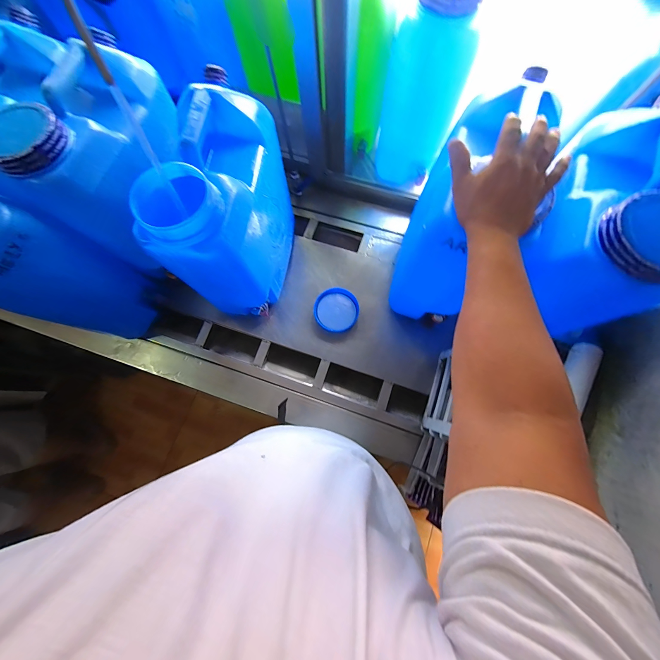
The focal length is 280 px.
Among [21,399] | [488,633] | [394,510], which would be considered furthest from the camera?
[21,399]

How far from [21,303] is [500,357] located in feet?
2.379

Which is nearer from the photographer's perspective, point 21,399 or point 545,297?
point 545,297

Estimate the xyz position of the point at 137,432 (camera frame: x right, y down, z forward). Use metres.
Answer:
(-0.874, 0.464, 1.262)

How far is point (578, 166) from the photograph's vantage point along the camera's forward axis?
46.4cm

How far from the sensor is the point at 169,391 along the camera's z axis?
4.207ft

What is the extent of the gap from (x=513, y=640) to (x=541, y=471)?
0.090m

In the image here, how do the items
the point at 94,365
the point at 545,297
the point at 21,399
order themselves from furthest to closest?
the point at 94,365
the point at 21,399
the point at 545,297

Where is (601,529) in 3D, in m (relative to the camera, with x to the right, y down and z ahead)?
(0.155, 0.115, 0.160)

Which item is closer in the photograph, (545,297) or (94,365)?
(545,297)

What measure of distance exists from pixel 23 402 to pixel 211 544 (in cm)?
112.5

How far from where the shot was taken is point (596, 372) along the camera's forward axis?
1.436 feet

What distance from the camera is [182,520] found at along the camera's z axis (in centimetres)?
21.8

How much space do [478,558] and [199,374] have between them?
2.341 ft

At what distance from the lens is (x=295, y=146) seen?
28.77 inches

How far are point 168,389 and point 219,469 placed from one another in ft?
3.874

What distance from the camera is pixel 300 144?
28.84 inches

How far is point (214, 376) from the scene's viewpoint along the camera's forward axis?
0.738 m

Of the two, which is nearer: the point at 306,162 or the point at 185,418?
the point at 306,162

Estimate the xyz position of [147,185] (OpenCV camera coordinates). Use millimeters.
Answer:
(-270, -214, 412)

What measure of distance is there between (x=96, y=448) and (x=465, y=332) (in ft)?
5.259

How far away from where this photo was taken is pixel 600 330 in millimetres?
469

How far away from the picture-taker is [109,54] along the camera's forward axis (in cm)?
47.0
